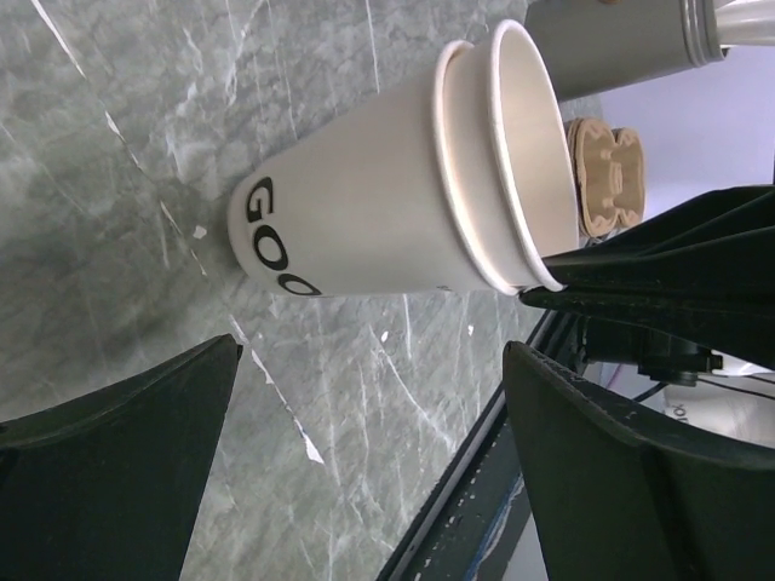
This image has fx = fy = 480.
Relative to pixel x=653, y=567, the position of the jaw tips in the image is higher.
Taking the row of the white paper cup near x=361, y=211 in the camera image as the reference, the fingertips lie below it.
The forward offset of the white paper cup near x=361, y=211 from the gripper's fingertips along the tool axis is 0.04 m.
